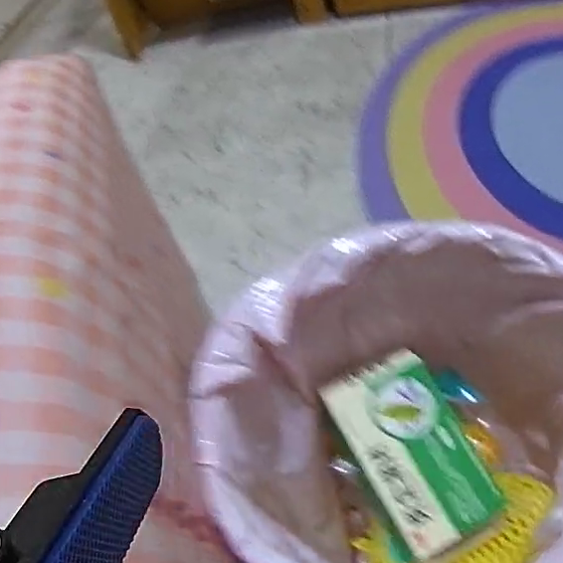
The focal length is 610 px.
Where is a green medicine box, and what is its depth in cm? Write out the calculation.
Location: (416, 469)
Opposite edges: (369, 486), (464, 430)
Size in pixels = sqrt((464 - 369)^2 + (486 - 430)^2) = 110 px
Physical size ≈ 8.4 cm
Depth = focal length * physical size / size in pixels = 610 * 8.4 / 110 = 46.6 cm
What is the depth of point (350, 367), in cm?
47.1
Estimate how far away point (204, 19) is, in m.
1.388
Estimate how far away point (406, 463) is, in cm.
44.3
